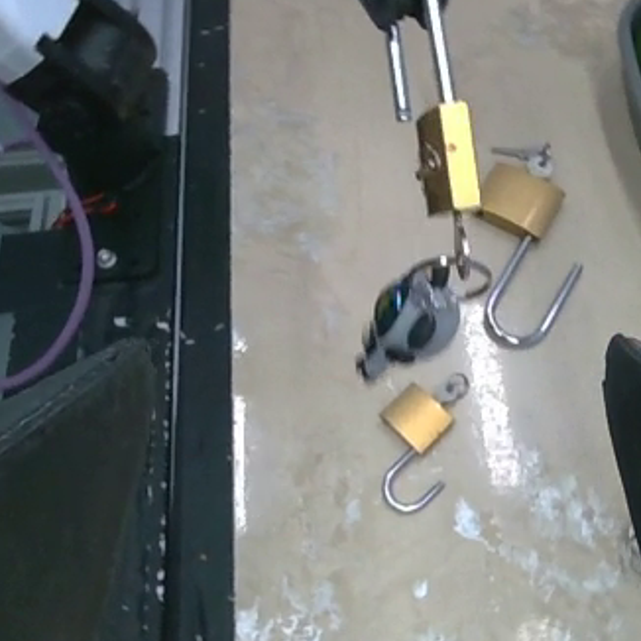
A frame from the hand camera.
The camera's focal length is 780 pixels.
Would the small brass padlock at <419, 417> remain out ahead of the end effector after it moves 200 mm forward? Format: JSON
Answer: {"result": false}
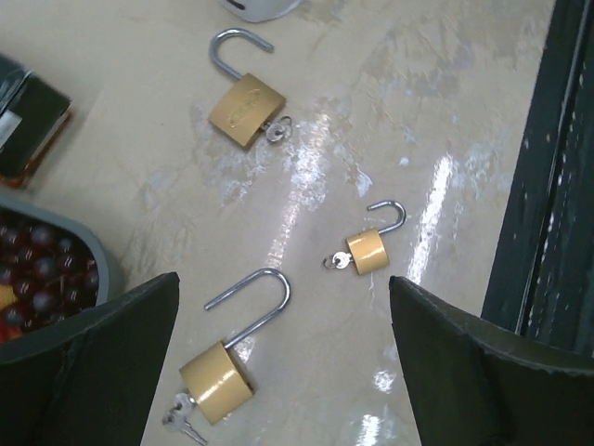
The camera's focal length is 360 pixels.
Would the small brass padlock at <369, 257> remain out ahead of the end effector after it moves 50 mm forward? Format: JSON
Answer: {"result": true}
